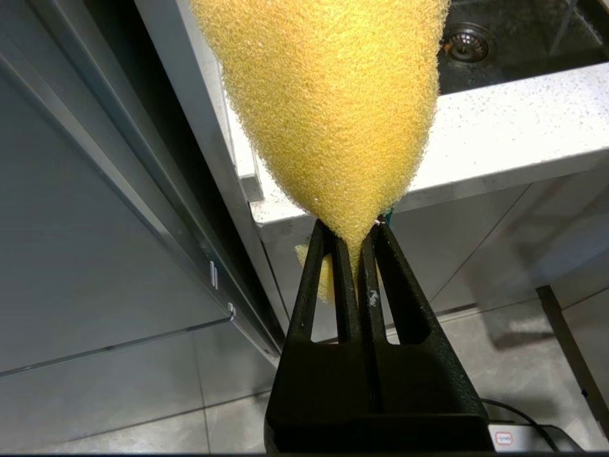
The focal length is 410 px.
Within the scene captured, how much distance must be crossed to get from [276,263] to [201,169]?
0.509 feet

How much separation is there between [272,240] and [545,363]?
1077 millimetres

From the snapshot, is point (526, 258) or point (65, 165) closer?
point (65, 165)

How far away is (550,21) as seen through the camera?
763 mm

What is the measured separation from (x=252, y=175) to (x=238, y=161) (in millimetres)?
15

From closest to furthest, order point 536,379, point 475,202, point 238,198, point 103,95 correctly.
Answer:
point 103,95 < point 238,198 < point 475,202 < point 536,379

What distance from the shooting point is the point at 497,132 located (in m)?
0.399

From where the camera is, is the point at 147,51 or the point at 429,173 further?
the point at 429,173

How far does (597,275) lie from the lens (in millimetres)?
895

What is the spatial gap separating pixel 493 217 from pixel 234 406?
800 mm

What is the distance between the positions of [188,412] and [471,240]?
81.2 centimetres

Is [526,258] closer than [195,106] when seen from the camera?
No

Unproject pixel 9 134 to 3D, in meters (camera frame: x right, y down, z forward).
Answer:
(-0.128, -0.041, 0.183)

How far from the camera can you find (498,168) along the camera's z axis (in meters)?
0.384

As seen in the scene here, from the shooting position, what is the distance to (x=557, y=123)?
40.1cm

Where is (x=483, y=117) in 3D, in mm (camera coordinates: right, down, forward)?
(179, -111, 408)

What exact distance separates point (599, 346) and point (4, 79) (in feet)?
3.904

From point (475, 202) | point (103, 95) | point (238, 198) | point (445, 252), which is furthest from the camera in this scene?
point (445, 252)

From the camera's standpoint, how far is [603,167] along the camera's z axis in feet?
1.494

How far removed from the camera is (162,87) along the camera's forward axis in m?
0.260

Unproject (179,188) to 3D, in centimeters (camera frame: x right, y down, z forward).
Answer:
(-8.6, -2.7, 28.9)

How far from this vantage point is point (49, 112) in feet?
0.584

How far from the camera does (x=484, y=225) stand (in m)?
0.543
